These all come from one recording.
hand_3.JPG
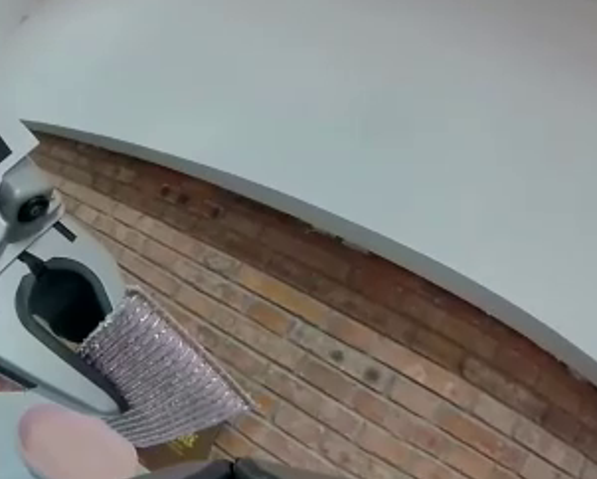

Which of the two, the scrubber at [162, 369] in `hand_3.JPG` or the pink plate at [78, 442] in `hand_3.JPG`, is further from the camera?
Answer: The pink plate
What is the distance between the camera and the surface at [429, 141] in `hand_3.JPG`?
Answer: 63.1 cm
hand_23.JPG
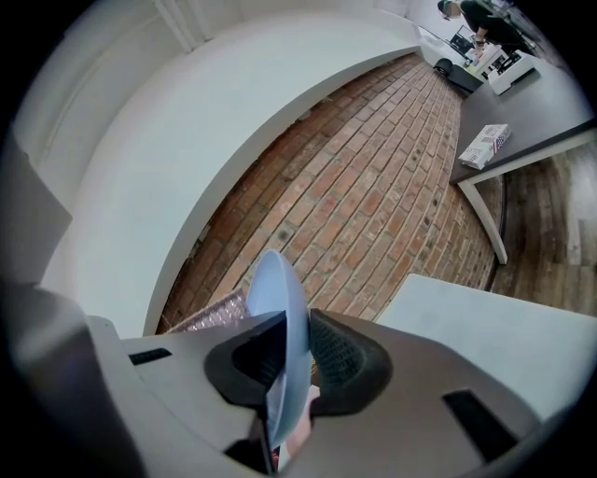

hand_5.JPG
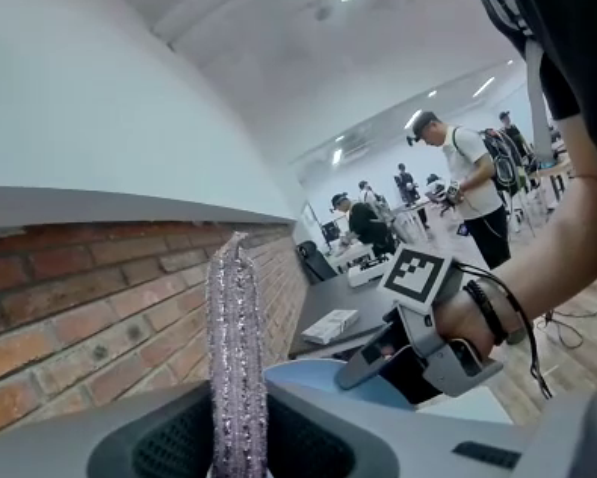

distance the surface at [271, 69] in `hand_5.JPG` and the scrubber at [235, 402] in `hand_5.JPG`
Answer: 328.7 cm
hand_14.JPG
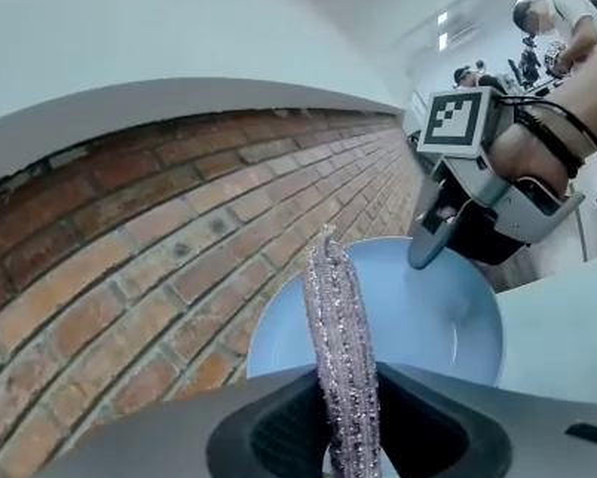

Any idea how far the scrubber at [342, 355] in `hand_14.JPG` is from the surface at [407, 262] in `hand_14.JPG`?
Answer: 20.0 cm
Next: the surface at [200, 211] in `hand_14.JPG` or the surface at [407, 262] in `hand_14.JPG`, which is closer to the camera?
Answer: The surface at [407, 262] in `hand_14.JPG`
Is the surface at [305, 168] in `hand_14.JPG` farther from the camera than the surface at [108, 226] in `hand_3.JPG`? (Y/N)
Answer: N
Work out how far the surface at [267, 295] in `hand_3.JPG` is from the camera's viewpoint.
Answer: 68.5 cm
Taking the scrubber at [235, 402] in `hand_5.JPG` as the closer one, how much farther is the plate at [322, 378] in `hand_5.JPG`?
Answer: 21.0 cm
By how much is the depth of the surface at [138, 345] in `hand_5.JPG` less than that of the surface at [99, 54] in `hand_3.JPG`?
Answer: 60.7 cm
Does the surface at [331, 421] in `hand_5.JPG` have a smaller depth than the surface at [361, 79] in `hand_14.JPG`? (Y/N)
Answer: Y
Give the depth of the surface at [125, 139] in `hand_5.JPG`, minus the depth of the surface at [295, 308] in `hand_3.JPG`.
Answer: -30.1 cm
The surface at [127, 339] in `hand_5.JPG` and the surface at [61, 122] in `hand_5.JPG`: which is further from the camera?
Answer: The surface at [127, 339] in `hand_5.JPG`
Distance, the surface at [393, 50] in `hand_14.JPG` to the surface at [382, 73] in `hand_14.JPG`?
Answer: 35.5 cm
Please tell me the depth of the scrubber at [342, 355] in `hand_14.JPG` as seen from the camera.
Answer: 7.4 cm
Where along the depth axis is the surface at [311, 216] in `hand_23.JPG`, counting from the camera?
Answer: 46.0 cm
